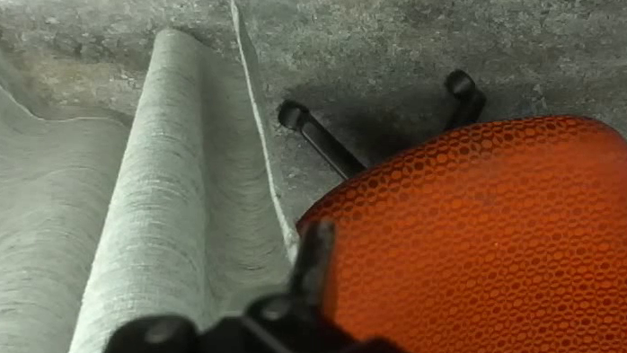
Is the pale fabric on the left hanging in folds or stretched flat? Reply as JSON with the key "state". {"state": "hanging in folds"}
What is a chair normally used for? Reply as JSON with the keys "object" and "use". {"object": "chair", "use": "sitting on"}
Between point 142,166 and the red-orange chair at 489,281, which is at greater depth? the red-orange chair at 489,281
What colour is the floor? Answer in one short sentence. The floor is grey.
